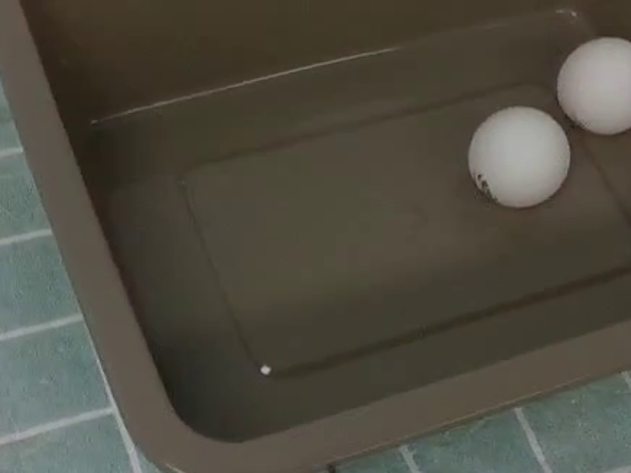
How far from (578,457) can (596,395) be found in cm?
2.8

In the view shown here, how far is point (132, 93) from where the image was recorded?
53.7 centimetres

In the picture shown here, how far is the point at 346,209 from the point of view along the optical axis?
534mm

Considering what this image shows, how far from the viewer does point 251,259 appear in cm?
51.4

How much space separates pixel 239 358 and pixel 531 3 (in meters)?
0.227

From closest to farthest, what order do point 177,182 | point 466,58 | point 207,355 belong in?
point 207,355, point 177,182, point 466,58

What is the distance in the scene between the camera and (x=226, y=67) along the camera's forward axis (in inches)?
21.63

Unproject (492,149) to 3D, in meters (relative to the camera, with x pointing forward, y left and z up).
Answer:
(0.522, -0.070, 0.035)

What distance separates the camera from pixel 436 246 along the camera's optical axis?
0.531 m

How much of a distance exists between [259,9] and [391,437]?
0.216 m

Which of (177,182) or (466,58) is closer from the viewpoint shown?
(177,182)

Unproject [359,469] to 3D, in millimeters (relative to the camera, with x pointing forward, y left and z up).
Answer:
(477, -16, -85)

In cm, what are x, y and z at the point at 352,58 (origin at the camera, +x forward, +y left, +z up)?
(57.6, -1.6, 7.8)

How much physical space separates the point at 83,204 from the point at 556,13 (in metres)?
0.284

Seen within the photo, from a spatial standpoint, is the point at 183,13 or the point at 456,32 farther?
the point at 456,32

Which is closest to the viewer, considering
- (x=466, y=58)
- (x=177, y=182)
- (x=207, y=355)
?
(x=207, y=355)

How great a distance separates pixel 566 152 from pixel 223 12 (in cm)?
14.9

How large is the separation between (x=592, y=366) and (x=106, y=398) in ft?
0.581

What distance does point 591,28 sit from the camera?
600 millimetres

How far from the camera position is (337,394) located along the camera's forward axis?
48.9 cm

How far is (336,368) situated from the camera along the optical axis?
49.5 cm

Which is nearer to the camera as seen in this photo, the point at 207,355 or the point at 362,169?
the point at 207,355

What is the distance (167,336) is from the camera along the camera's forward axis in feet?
1.609
